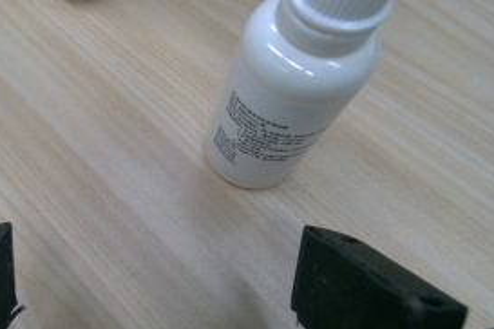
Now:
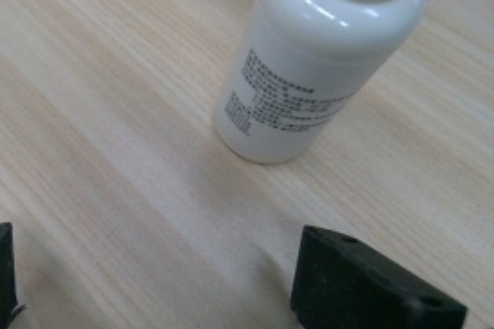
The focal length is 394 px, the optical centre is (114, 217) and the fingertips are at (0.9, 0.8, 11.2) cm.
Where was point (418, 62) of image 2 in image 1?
[390, 97]
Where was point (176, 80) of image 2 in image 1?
[170, 113]
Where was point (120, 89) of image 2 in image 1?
[119, 120]
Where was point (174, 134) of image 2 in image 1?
[168, 162]
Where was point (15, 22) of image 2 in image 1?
[25, 60]
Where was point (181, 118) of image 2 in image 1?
[175, 147]
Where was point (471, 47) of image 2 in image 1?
[437, 85]
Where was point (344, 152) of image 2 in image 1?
[323, 179]
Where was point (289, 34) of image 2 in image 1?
[264, 80]
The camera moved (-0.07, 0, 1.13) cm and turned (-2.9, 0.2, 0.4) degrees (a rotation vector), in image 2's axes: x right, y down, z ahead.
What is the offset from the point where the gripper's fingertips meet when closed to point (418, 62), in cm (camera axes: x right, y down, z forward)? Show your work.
Match in image 1: (390, 97)
Lens distortion: small
Without the rotation = (390, 97) rotated by (2.9, -0.2, -0.4) degrees = (392, 73)
Parallax in x = 392 - 418 = -26 px
Pixels from centre = 392 - 114 = 278 px
Depth = (focal length * move right - pixels from centre * move ahead) / parallax = (394 * (-0.07) - 278 * 1.13) / (-26) = (-27.58 - 314.14) / (-26) = -341.72 / (-26) = 13.1 cm
Right of the camera ~ 10.2 cm
Down from the camera ~ -5.3 cm
Offset = (right, down, depth) - fingertips = (10.2, -5.3, 13.1) - (0.9, 0.8, 11.2) = (9.3, -6.1, 1.9) cm
If I closed now, would that point be between the fingertips? no
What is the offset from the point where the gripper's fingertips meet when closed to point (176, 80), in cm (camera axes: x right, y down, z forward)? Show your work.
Match in image 1: (170, 113)
Lens distortion: small
Without the rotation = (170, 113) rotated by (2.9, -0.2, -0.4) degrees = (169, 91)
Parallax in y = 91 - 80 = 11 px
Pixels from centre = 91 - 217 = -126 px
Depth = (focal length * move down - pixels from centre * move ahead) / parallax = (394 * 0 - (-126) * 1.13) / 11 = (0 - (-142.38)) / 11 = 142.38 / 11 = 12.9 cm
Right of the camera = (x - centre x) * depth / focal length = (176 - 114) * 12.9 / 394 = 2.0 cm
Down from the camera = (y - centre y) * depth / focal length = (80 - 217) * 12.9 / 394 = -4.5 cm
Offset = (right, down, depth) - fingertips = (2.0, -4.5, 12.9) - (0.9, 0.8, 11.2) = (1.1, -5.3, 1.7) cm
If I closed now, would that point be between the fingertips? no
